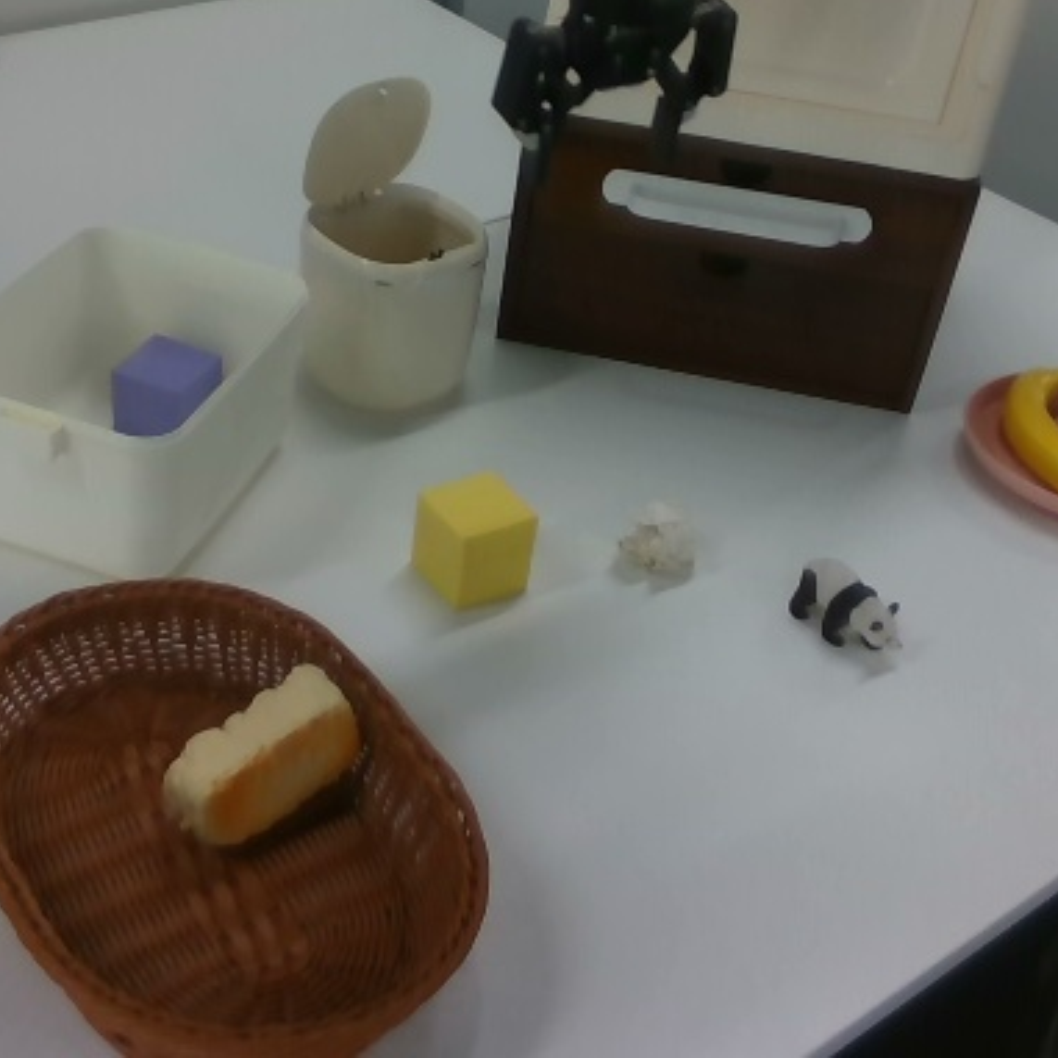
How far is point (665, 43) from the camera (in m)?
1.00
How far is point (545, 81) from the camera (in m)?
1.00
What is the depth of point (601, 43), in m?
0.98
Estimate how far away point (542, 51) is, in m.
0.96
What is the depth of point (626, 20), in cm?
94.8
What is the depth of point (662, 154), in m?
1.06
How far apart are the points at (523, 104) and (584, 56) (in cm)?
4.4
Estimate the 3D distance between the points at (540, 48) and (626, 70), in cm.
6.8
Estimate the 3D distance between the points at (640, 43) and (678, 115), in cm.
7.0
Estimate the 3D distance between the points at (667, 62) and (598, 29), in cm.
5.6
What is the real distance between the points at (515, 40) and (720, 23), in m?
0.13
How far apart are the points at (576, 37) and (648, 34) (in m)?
0.05
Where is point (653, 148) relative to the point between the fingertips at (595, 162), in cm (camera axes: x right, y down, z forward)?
3.8, -1.1, 1.5
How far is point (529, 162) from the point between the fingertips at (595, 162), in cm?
5.5
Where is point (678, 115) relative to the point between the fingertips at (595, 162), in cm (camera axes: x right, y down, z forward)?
5.0, -2.7, -1.4
